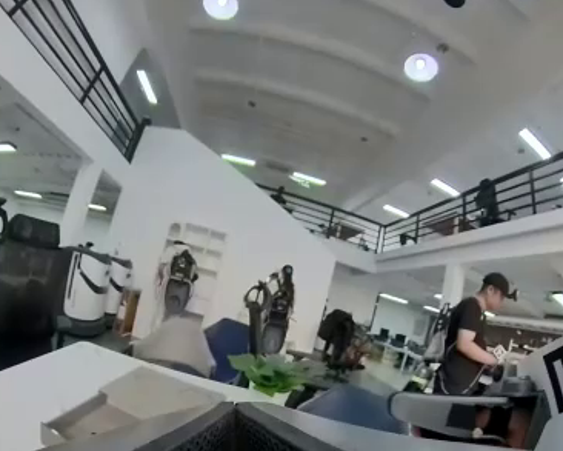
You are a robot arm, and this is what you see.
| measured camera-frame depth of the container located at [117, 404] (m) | 0.28 |
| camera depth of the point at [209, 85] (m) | 5.62 |
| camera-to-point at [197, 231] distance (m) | 3.55 |
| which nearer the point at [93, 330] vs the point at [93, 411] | point at [93, 411] |
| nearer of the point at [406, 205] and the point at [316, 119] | point at [316, 119] |
